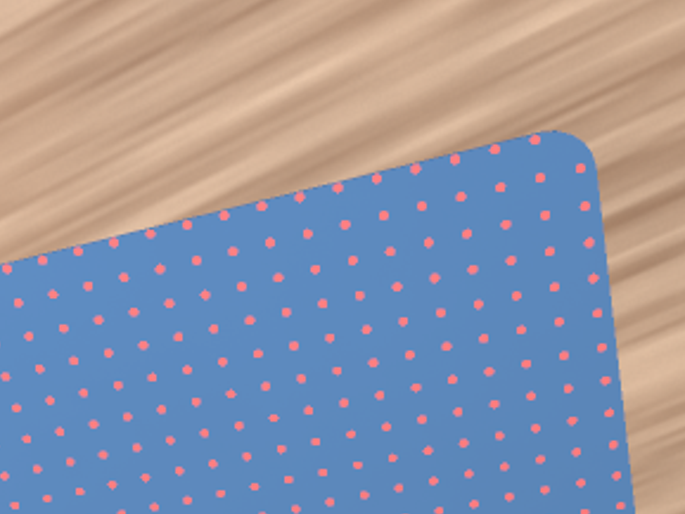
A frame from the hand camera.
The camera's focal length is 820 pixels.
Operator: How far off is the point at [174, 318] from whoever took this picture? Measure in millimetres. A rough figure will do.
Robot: Estimated at 207 millimeters.
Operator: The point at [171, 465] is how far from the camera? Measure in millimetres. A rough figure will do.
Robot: Somewhere near 217 millimeters.
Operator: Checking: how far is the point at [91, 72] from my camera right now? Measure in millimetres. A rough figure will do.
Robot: 188 millimeters or so.
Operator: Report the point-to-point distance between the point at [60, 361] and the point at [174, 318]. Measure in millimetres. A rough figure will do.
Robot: approx 32 millimeters
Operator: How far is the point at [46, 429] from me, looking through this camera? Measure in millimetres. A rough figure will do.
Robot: The camera is 209 millimeters from the point at [46, 429].
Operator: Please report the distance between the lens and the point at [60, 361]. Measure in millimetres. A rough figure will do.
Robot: The depth is 204 millimeters.
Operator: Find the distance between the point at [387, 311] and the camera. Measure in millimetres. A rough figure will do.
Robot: Maybe 216 millimeters.
